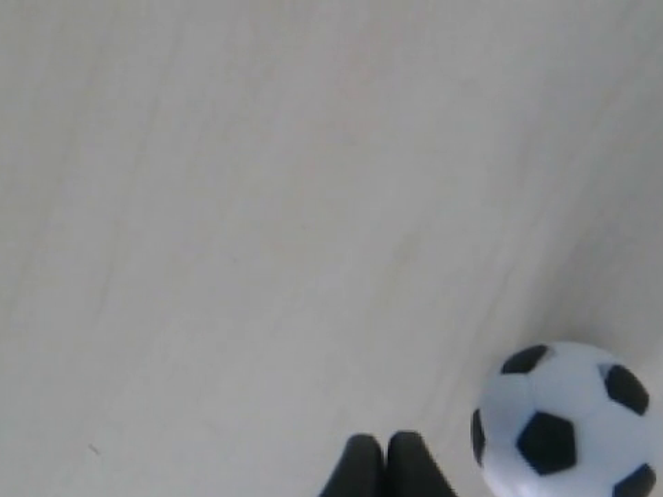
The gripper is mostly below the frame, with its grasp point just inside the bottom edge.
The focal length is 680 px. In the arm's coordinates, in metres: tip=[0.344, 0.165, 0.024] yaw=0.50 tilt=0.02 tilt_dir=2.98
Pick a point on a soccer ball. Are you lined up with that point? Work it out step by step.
Soccer ball: at (564, 420)
Going straight down, the gripper lands at: (388, 401)
Offset right in the image ≈ 0.030 m
Offset up in the image ≈ 0.013 m (as if seen from straight overhead; perspective puts the point's pixel below the landing spot)
Image right, in the arm's axes = (cos(yaw), sin(yaw)) = (cos(0.50), sin(0.50)) = (0.878, 0.479)
Image up, in the arm's axes = (-sin(yaw), cos(yaw)) = (-0.479, 0.878)
Move = offset right × image right + offset up × image up = 0.030 × (0.878, 0.479) + 0.013 × (-0.479, 0.878) = (0.020, 0.026) m
Target = tip + move = (0.344, 0.165) + (0.020, 0.026) = (0.364, 0.191) m
Distance to move = √(0.020² + 0.026²) = 0.033 m
Lined up (within 0.02 m)? 0.033 ≥ 0.02, so no
